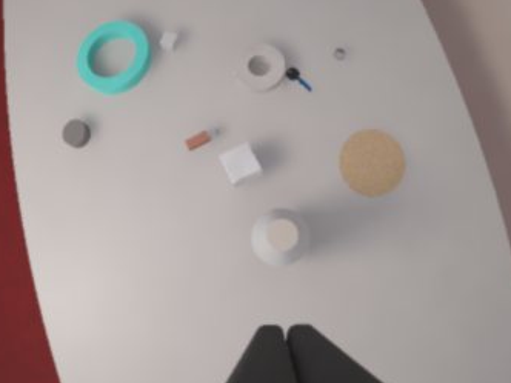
remaining stroke from the fingertips to the bottle (inches) = 11.6
the block at (240, 165) left/right from fingers (inches) = 0.4 to the left
the block at (240, 165) offset from the jaw tips along pointing direction (inches) = 17.3
